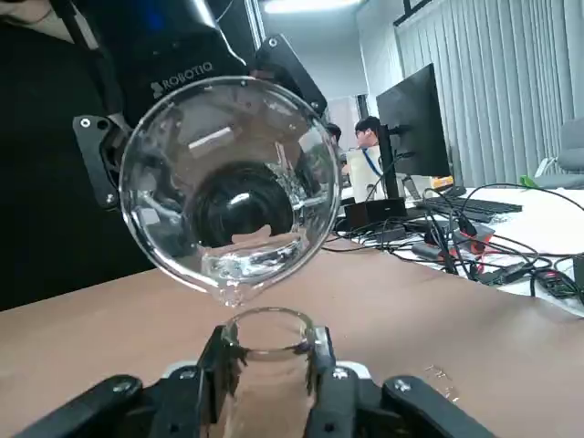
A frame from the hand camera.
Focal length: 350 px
What distance separates the black monitor located at 415,119 from the camera (mm)?
1126 mm

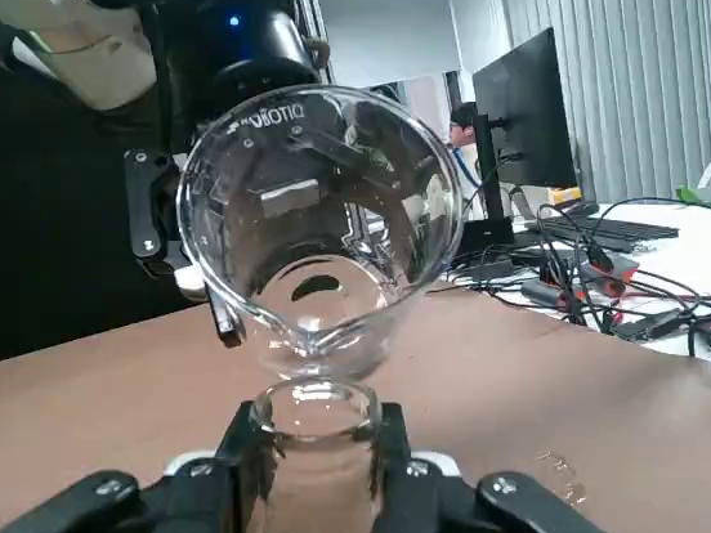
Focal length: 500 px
What distance separates point 61,374 from the camera (mm)?
998 mm

